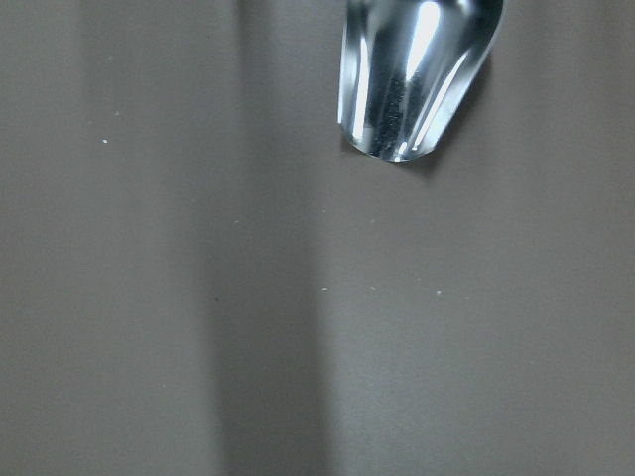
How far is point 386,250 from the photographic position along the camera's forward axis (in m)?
0.335

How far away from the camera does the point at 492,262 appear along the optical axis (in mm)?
327

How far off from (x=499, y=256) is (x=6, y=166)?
1.261 ft

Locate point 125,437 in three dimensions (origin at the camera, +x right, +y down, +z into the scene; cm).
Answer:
(-15.4, 16.1, 36.5)

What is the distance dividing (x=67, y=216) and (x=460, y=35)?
31.6 cm

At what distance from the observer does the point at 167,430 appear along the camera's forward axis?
1.183 ft

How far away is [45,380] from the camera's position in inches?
14.54

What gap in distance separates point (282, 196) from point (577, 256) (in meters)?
0.214

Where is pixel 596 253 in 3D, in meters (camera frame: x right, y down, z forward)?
(0.194, 0.012, 0.319)

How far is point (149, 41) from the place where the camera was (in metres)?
0.345

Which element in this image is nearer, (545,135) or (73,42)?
(545,135)

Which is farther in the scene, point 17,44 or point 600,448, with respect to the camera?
point 17,44

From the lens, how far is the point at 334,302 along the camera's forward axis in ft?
1.119

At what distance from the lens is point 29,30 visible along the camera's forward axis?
0.354 metres

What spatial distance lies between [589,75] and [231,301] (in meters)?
0.301

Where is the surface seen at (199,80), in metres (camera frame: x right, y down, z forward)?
(-0.089, -0.116, 0.342)

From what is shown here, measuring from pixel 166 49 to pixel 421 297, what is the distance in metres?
0.264

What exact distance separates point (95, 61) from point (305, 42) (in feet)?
0.530

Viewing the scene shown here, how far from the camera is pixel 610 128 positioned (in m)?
0.314

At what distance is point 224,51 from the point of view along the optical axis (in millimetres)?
339

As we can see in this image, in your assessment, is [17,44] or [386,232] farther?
[17,44]
